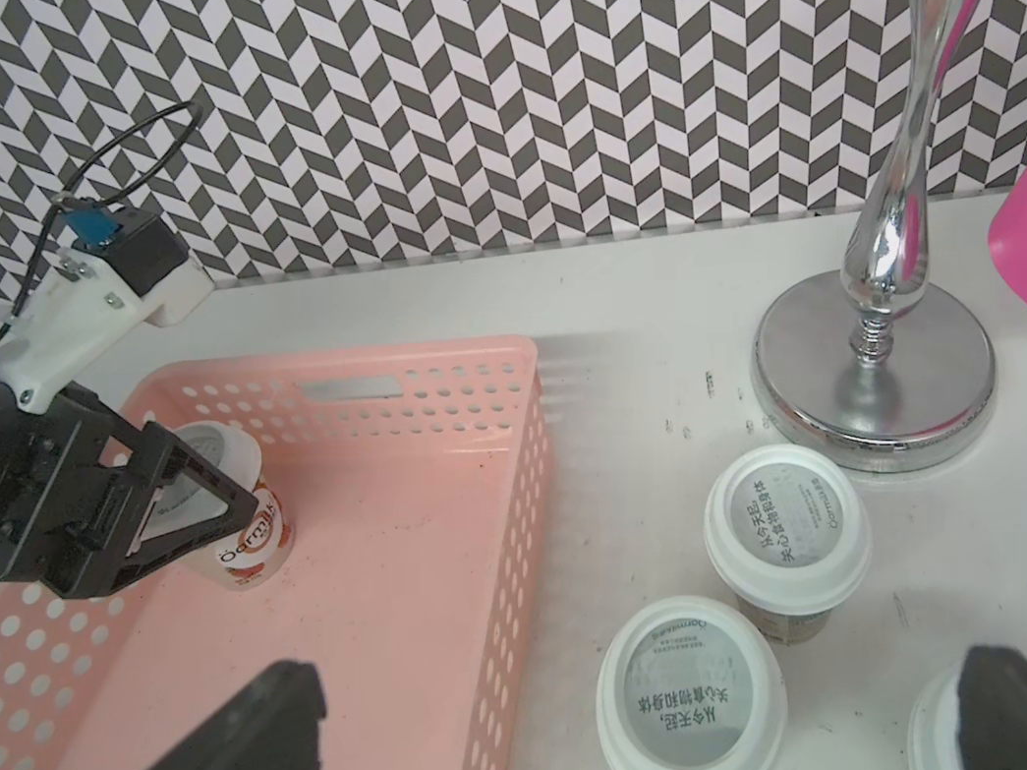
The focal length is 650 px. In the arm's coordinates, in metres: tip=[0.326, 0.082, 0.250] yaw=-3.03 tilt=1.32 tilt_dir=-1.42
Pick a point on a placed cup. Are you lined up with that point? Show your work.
Placed cup: pixel (247, 551)
Going straight down, the gripper lands: below the image
Error right in the image ≈ -0.235 m
Error up in the image ≈ 0.151 m
Image right, in the arm's axes = (cos(yaw), sin(yaw)) = (cos(-3.03), sin(-3.03)) = (-0.994, -0.111)
Image up, in the arm's axes = (-sin(yaw), cos(yaw)) = (0.111, -0.994)
Move = error right · image right + error up · image up = -0.235 · (-0.994, -0.111) + 0.151 · (0.111, -0.994) = (0.250, -0.124) m
New position = tip + move = (0.326, 0.082) + (0.250, -0.124) = (0.576, -0.042) m
Distance to move = √(0.250² + (-0.124)²) = 0.279 m
Lined up (within 0.02 m)? 0.279 ≥ 0.02, so no
